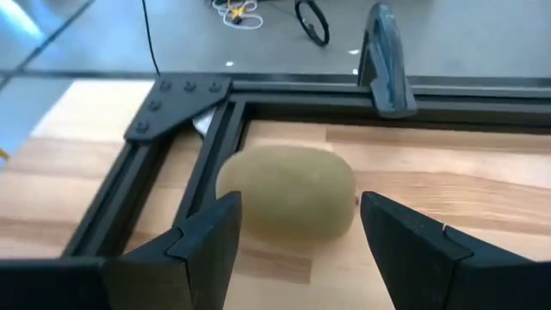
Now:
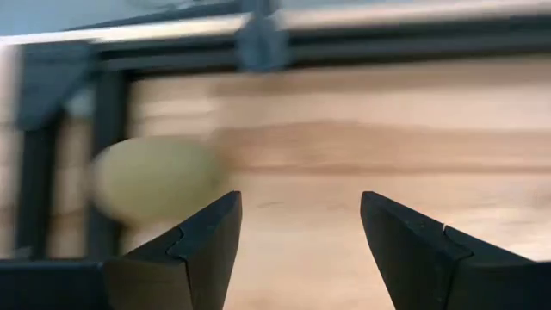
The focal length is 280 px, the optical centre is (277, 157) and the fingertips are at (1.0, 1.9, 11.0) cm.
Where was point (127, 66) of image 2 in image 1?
[259, 102]
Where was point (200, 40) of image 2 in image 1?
[332, 89]
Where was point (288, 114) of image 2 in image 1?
[403, 163]
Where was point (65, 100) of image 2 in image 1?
[188, 123]
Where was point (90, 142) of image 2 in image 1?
[202, 162]
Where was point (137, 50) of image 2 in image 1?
[270, 92]
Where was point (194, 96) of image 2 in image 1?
[312, 137]
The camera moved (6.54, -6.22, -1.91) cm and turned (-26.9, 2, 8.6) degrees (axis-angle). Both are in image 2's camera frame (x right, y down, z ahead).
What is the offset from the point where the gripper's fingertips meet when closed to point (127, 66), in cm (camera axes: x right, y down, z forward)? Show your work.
Same point in image 1: (259, 102)
Lens distortion: small
Without the rotation = (259, 102) rotated by (26.9, -2, -8.6) degrees = (222, -56)
Parallax in y = -56 - 66 = -122 px
Pixels from centre = -56 - 157 = -213 px
Depth = (focal length * move down - pixels from centre * move ahead) / parallax = (280 * (-6.22) - (-213) * (-1.91)) / (-122) = (-1741.6 - 406.83) / (-122) = -2148.43 / (-122) = 17.6 cm
Right of the camera = (x - centre x) * depth / focal length = (127 - 277) * 17.6 / 280 = -9.4 cm
Down from the camera = (y - centre y) * depth / focal length = (66 - 157) * 17.6 / 280 = -5.7 cm
Offset = (right, down, depth) - fingertips = (-9.4, -5.7, 17.6) - (1.0, 1.9, 11.0) = (-10.4, -7.6, 6.6) cm
Would closing now pinch that exact spot? no
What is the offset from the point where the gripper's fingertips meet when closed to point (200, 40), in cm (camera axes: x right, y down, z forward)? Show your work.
Same point in image 1: (332, 89)
Lens distortion: small
Without the rotation = (332, 89) rotated by (26.9, -2, -8.6) degrees = (310, -91)
Parallax in y = -91 - 40 = -131 px
Pixels from centre = -91 - 157 = -248 px
Depth = (focal length * move down - pixels from centre * move ahead) / parallax = (280 * (-6.22) - (-248) * (-1.91)) / (-131) = (-1741.6 - 473.68) / (-131) = -2215.28 / (-131) = 16.9 cm
Right of the camera = (x - centre x) * depth / focal length = (200 - 277) * 16.9 / 280 = -4.6 cm
Down from the camera = (y - centre y) * depth / focal length = (40 - 157) * 16.9 / 280 = -7.1 cm
Offset = (right, down, depth) - fingertips = (-4.6, -7.1, 16.9) - (1.0, 1.9, 11.0) = (-5.6, -9.0, 5.9) cm
Would closing now pinch that exact spot? no
